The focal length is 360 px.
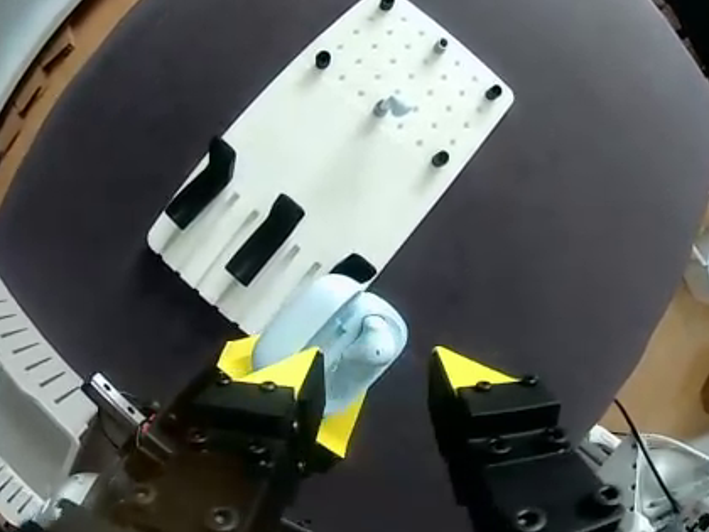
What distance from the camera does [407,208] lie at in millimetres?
268

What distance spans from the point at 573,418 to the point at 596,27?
45.8 cm

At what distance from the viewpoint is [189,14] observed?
0.235 meters

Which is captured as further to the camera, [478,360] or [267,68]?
[478,360]

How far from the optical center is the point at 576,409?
1.055 ft

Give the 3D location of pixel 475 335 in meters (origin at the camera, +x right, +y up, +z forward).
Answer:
(0.103, -0.062, 0.294)

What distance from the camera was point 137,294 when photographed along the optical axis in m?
0.260

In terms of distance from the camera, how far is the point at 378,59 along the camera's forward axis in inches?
9.93

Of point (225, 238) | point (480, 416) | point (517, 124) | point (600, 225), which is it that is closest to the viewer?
point (480, 416)

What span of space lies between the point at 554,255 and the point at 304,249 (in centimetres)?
22.4

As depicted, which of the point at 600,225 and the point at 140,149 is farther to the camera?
the point at 600,225

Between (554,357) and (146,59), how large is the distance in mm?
475

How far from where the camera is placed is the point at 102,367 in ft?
0.861

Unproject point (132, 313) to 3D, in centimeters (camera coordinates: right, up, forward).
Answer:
(-18.9, -4.5, 26.1)

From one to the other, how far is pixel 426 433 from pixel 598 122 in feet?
1.169

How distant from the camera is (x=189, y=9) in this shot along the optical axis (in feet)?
0.769

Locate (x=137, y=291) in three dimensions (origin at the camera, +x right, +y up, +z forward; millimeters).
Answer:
(-182, -26, 260)

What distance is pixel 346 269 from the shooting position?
24.0 cm

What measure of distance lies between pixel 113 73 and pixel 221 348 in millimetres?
262

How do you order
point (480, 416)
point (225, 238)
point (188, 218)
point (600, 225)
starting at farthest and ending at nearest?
1. point (600, 225)
2. point (225, 238)
3. point (188, 218)
4. point (480, 416)

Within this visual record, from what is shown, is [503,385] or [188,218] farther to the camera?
[188,218]

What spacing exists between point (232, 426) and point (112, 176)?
0.884ft

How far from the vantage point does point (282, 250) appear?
10.30 inches
